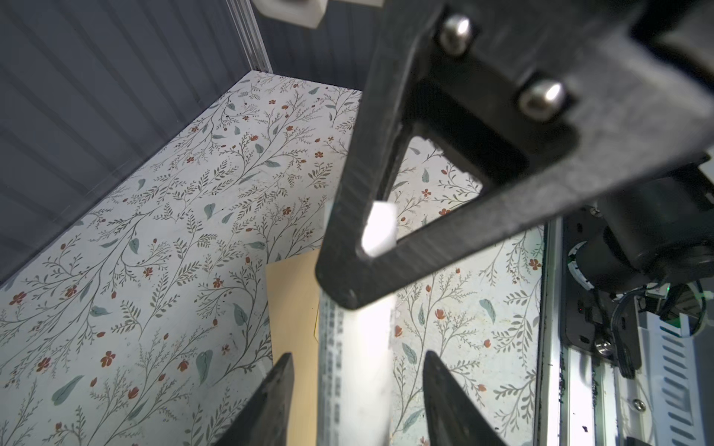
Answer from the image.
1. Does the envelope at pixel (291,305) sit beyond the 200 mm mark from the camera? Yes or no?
Yes.
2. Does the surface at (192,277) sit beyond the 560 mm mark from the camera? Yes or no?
No.
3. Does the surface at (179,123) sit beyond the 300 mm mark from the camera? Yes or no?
Yes.
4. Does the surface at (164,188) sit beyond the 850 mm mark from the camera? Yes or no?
No.
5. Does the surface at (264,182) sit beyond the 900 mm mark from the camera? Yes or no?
No.
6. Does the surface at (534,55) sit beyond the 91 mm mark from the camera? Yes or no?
No.
